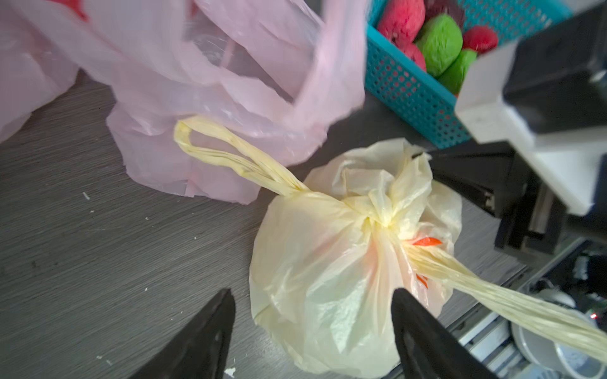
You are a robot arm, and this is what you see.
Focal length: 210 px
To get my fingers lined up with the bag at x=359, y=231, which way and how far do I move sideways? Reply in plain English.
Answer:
Lining my fingers up with the bag at x=359, y=231 takes a sideways move of 3.7 centimeters right.
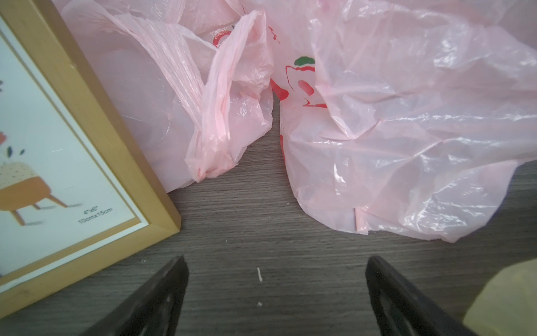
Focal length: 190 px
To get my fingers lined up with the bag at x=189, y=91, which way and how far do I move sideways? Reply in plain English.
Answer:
Lining my fingers up with the bag at x=189, y=91 takes a sideways move of 5.7 centimeters left.
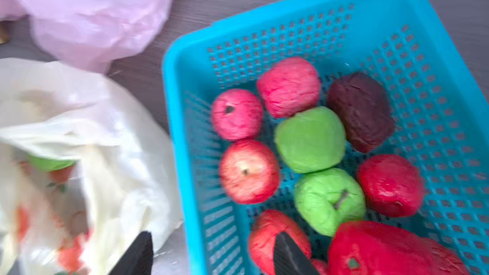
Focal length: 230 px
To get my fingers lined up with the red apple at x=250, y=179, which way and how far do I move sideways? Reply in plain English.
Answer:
Lining my fingers up with the red apple at x=250, y=179 takes a sideways move of 3.1 centimeters right.
